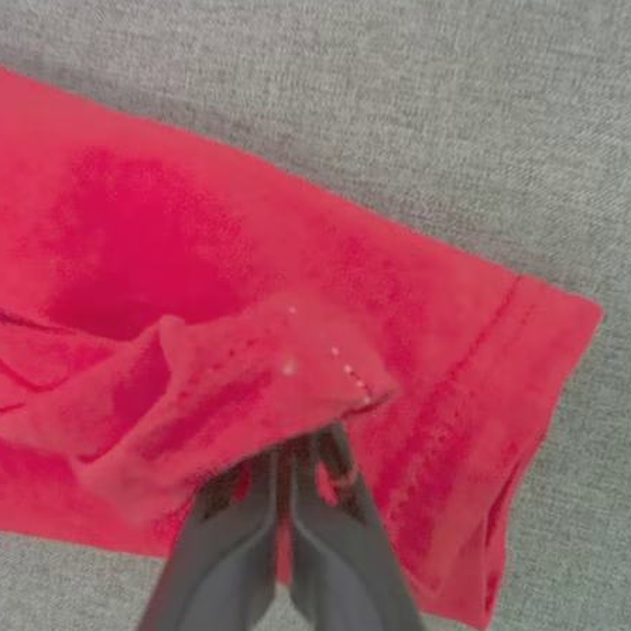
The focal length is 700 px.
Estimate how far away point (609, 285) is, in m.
0.151
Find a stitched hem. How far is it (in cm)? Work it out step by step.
Location: (501, 405)
Endpoints: (420, 422), (530, 462)
Apparent size = √((530 - 420)² + (462 - 422)²) = 117 px
Physical size ≈ 2.3 cm
Depth = focal length · physical size / apparent size = 700 · 2.3 / 117 = 13.8 cm
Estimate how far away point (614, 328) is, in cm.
15.1
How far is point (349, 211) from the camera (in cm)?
14.0
